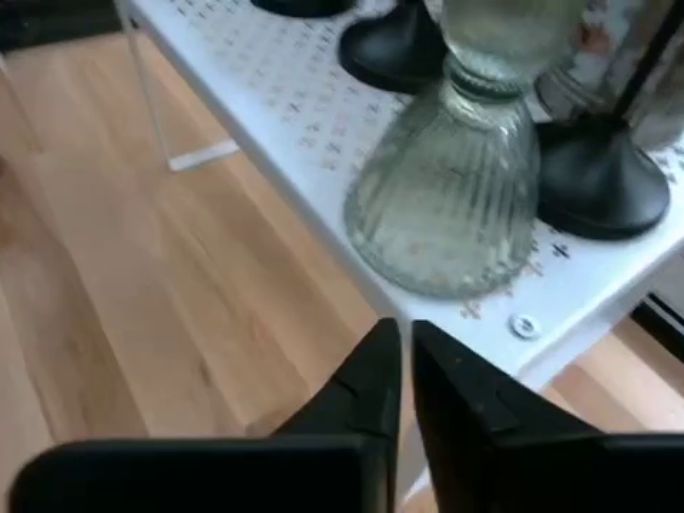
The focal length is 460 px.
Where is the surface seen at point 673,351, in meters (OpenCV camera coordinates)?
(0.240, 0.069, 0.317)

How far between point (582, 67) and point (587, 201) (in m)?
0.073

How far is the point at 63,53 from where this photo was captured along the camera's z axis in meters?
0.499

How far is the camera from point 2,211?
36.1 cm

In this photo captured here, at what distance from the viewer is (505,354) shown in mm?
137

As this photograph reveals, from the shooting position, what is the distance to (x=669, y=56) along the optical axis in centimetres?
17.4

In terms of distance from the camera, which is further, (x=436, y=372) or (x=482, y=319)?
(x=482, y=319)

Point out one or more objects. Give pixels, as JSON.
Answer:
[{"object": "greenish glass holder", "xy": [452, 185]}]

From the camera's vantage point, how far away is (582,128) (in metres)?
0.175

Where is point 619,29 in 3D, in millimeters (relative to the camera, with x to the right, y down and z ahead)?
(112, -92, 178)

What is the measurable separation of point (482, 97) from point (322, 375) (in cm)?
20.9

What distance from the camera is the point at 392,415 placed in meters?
0.063

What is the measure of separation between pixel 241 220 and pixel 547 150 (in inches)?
9.93

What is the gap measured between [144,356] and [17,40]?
1.322 ft

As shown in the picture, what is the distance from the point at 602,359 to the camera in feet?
1.025

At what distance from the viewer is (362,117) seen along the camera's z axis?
8.14 inches

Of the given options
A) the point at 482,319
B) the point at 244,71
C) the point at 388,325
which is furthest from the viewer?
the point at 244,71

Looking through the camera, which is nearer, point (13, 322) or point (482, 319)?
point (482, 319)
